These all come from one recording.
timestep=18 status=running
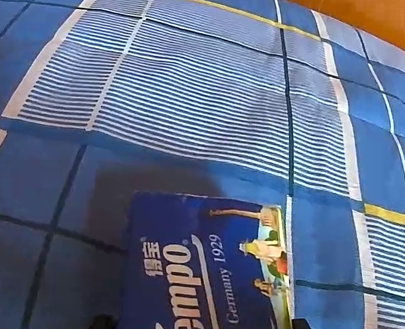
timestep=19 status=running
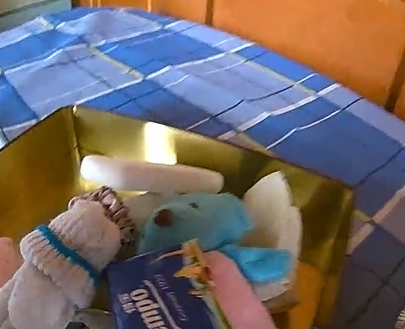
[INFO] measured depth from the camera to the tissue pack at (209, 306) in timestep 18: 10.1 cm
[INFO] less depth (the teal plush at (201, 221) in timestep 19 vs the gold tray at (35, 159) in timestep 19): the teal plush
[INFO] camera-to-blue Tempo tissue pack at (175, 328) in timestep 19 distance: 15.6 cm
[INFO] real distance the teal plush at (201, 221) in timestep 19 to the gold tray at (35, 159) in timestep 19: 19.3 cm
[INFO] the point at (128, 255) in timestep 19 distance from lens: 19.8 cm
